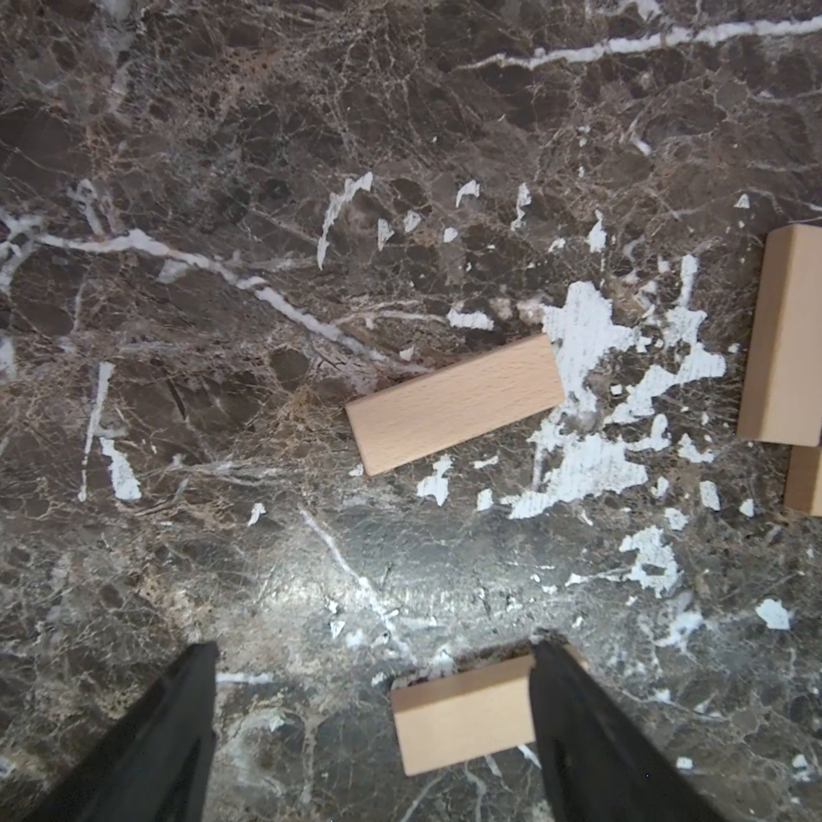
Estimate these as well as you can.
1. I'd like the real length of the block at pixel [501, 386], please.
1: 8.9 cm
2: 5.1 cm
1: 8.9 cm
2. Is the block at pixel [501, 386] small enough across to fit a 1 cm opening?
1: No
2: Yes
1: No
